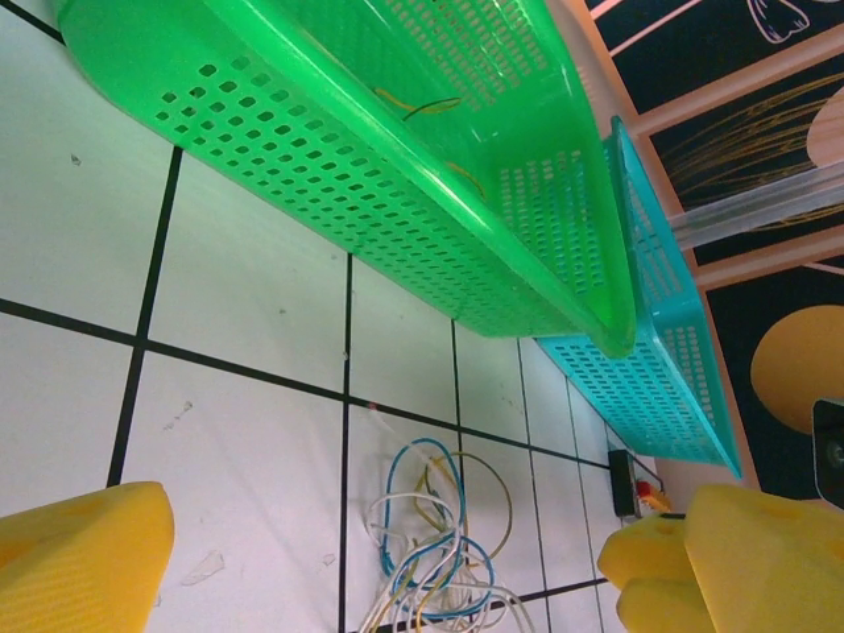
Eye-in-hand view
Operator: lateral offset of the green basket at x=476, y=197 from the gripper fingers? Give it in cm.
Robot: right: 2
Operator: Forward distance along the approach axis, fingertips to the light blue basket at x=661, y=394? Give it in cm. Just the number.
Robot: 32
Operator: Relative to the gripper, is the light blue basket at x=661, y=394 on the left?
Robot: No.
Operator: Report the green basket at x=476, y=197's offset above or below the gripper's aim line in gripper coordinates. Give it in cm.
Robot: up: 3
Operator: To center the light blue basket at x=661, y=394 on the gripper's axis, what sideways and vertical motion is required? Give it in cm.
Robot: right: 21 / down: 19
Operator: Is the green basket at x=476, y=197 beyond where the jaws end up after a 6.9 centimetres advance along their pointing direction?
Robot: Yes.
